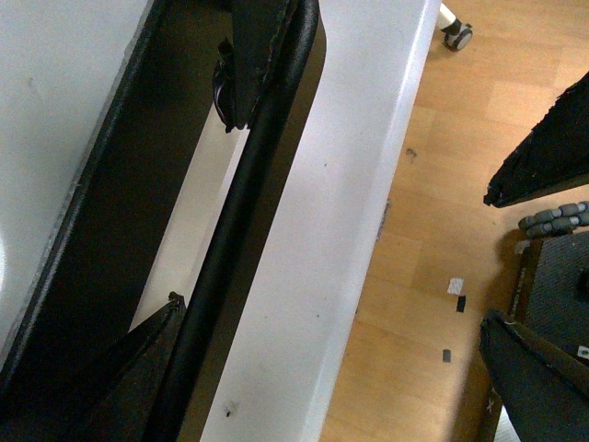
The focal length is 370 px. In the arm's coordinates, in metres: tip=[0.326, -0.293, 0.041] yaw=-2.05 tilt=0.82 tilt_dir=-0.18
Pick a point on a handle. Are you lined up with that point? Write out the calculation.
Handle: at (241, 216)
Where the gripper would land if it went straight down: (397, 319)
Offset right in the image ≈ -0.012 m
Offset up in the image ≈ 0.017 m
Image right, in the arm's axes = (cos(yaw), sin(yaw)) = (cos(-2.05), sin(-2.05)) = (-0.461, -0.887)
Image up, in the arm's axes = (-sin(yaw), cos(yaw)) = (0.887, -0.461)
Move = offset right × image right + offset up × image up = -0.012 × (-0.461, -0.887) + 0.017 × (0.887, -0.461) = (0.021, 0.003) m
Target = tip + move = (0.326, -0.293) + (0.021, 0.003) = (0.347, -0.290) m
Length of the move = √(0.021² + 0.003²) = 0.021 m
Lined up (within 0.02 m)? 0.021 ≥ 0.02, so no
